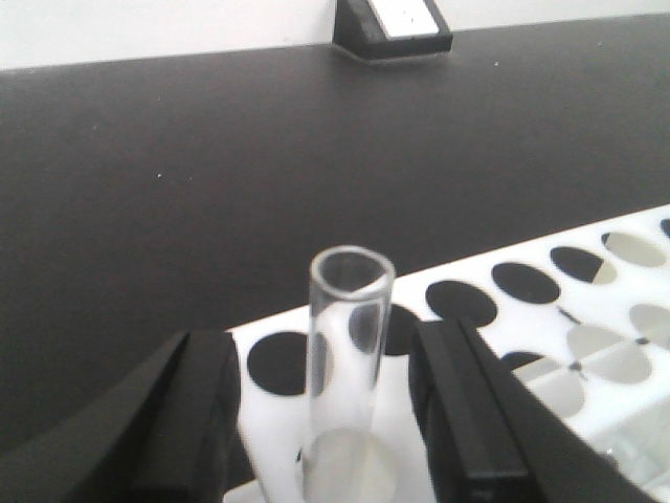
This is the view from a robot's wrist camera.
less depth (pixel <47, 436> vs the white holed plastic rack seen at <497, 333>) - pixel <47, 436>
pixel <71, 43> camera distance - 0.576 metres
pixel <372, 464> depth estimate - 0.123 metres
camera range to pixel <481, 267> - 0.186 metres
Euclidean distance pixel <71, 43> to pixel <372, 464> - 0.597 metres
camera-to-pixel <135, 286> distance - 0.303 metres
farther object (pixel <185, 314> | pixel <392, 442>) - pixel <185, 314>
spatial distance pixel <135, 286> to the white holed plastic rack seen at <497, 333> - 0.217 metres
